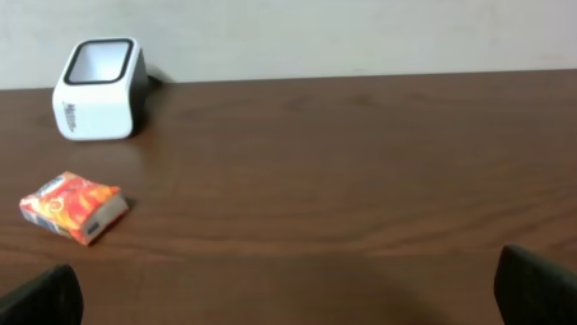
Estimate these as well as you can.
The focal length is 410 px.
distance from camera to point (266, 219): 35.7 cm
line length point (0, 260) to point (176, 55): 35.6 cm
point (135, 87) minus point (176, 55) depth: -10.5 cm
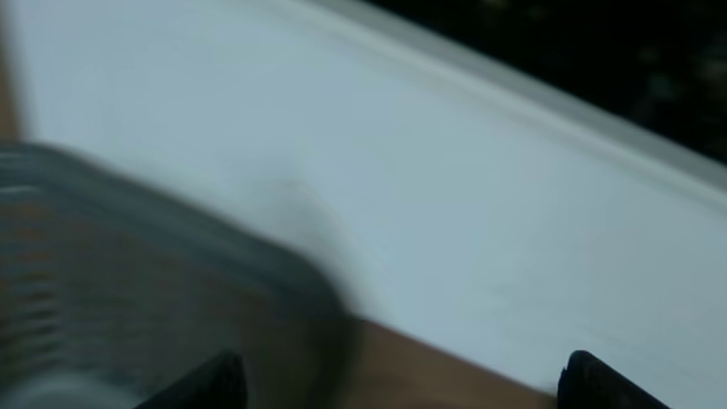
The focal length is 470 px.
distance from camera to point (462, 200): 50.3 cm
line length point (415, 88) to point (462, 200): 13.2 cm
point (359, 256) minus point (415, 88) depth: 14.0 cm
